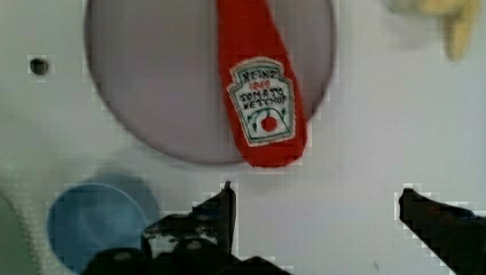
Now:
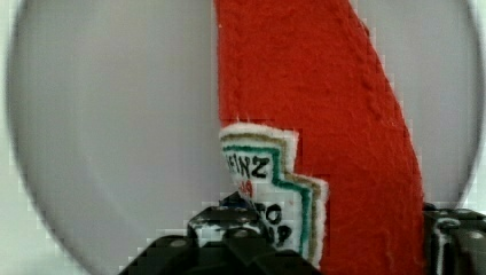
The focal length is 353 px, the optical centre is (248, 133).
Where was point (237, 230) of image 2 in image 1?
on the gripper
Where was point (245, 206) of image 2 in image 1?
on the gripper
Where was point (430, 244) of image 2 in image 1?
on the gripper
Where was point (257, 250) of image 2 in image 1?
on the gripper
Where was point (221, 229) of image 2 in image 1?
on the gripper
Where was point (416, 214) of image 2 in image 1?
moved
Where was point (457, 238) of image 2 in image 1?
on the gripper
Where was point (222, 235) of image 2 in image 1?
on the gripper
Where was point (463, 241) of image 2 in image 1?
on the gripper
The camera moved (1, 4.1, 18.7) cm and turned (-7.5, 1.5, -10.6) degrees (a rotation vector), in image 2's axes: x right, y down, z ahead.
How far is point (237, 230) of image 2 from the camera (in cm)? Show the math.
In image 1: it moves with the camera, so can't triangulate
Estimated depth ≈ 11.1 cm
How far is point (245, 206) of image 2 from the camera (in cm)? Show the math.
In image 1: it moves with the camera, so can't triangulate
Estimated depth ≈ 13.2 cm
